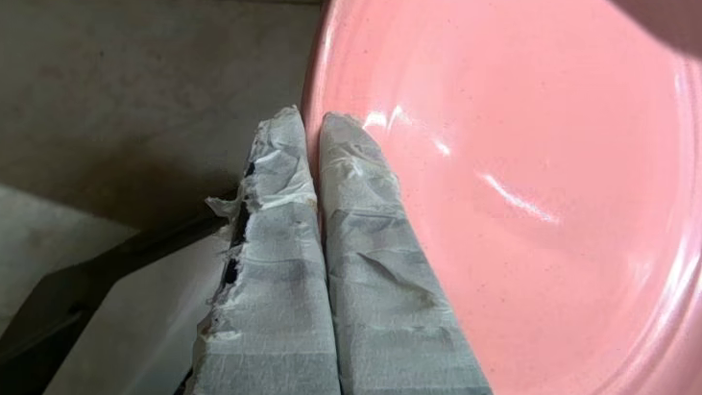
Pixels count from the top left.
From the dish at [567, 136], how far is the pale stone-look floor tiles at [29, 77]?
21.3 inches

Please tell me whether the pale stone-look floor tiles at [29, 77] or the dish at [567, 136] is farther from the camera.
the pale stone-look floor tiles

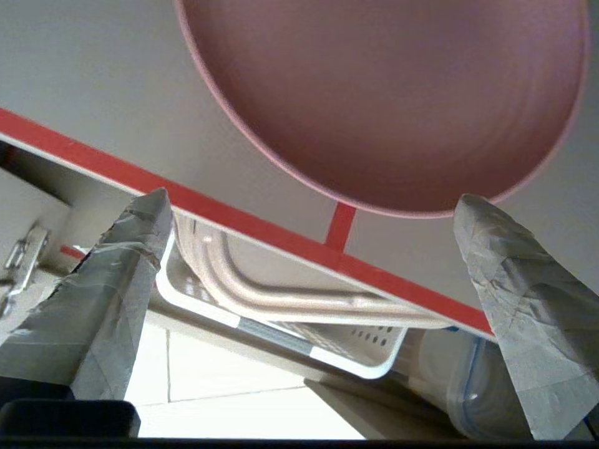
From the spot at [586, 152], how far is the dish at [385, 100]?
4.7 inches

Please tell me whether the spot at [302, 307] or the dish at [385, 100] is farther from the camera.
the spot at [302, 307]

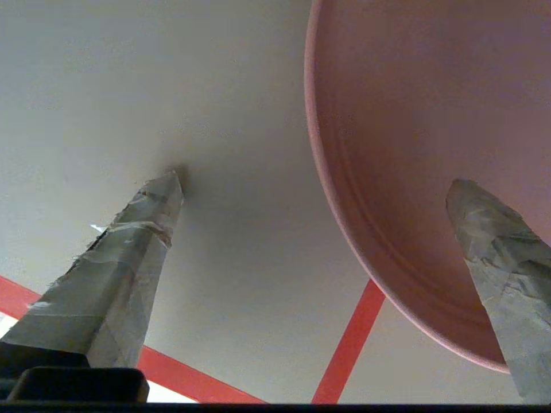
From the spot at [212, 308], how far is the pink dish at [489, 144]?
4.9 inches

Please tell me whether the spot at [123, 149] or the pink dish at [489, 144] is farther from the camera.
the pink dish at [489, 144]

